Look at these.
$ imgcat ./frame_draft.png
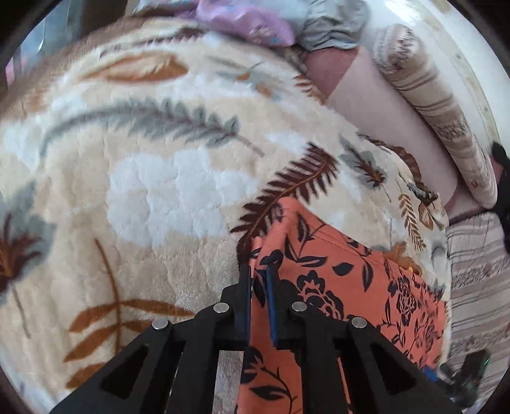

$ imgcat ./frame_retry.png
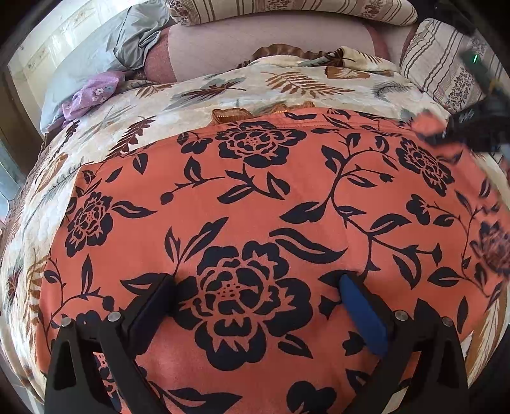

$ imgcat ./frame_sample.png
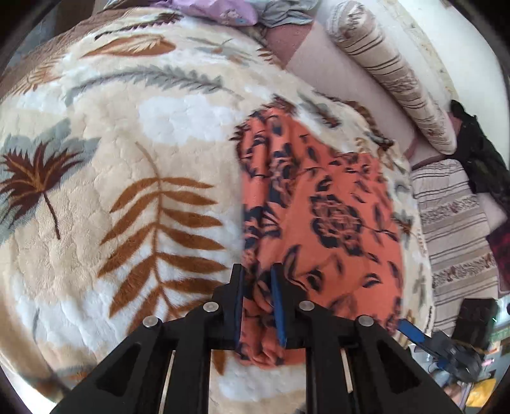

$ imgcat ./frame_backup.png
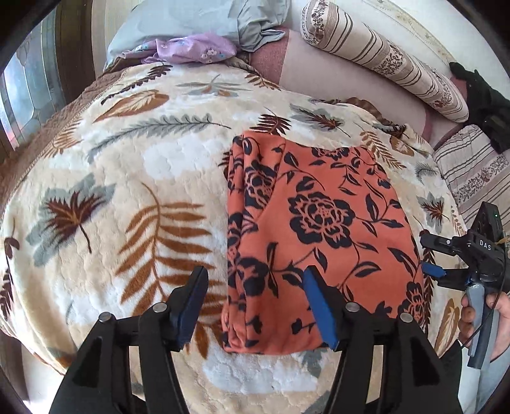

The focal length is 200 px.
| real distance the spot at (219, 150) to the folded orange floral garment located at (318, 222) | 17.2 cm |
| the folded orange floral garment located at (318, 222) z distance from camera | 19.1 cm |
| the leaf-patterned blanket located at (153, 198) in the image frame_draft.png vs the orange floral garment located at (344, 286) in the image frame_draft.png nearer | the leaf-patterned blanket |
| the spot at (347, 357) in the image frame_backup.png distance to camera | 4.8 cm |
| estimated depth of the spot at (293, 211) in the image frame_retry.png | 11.8 cm |
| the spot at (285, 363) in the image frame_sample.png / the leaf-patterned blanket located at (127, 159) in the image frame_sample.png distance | 20.0 cm |
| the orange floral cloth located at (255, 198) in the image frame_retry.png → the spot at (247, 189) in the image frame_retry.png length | 0.9 cm |
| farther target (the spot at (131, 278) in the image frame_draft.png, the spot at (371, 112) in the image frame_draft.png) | the spot at (371, 112) in the image frame_draft.png |
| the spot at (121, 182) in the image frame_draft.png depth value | 12.3 cm |
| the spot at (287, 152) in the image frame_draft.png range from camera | 21.6 cm |
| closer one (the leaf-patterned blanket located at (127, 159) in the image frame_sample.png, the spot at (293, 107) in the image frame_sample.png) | the leaf-patterned blanket located at (127, 159) in the image frame_sample.png |
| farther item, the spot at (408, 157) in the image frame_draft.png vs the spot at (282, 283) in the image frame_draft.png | the spot at (408, 157) in the image frame_draft.png |
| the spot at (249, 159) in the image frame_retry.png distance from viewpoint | 14.9 cm |
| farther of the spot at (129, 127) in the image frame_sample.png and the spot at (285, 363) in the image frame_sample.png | the spot at (129, 127) in the image frame_sample.png |
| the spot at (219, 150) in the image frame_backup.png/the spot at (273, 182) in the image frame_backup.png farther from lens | the spot at (219, 150) in the image frame_backup.png |
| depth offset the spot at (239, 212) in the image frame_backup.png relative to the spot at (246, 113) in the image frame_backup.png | -14.2 cm |
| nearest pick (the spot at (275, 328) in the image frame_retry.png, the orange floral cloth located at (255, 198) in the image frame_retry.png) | the spot at (275, 328) in the image frame_retry.png |
